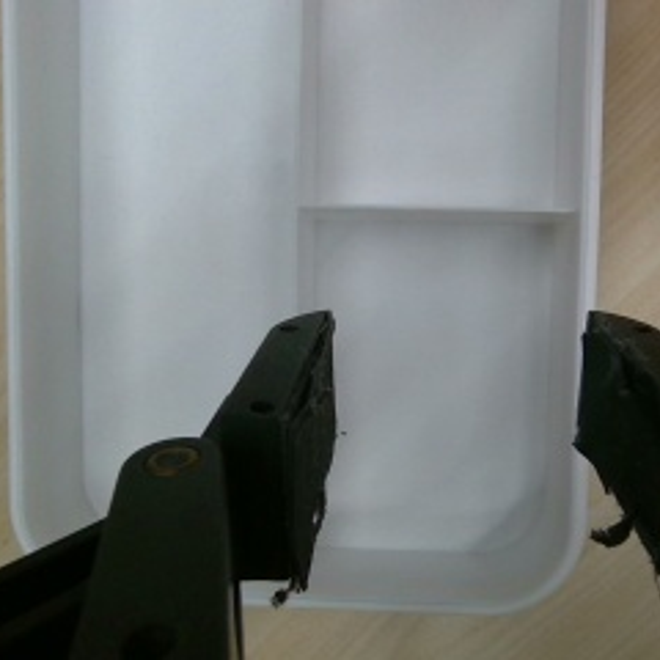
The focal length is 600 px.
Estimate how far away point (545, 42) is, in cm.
17.9
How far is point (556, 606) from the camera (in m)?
0.190
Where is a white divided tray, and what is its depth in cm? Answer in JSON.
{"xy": [295, 248], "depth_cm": 18.5}
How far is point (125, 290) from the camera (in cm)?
18.7
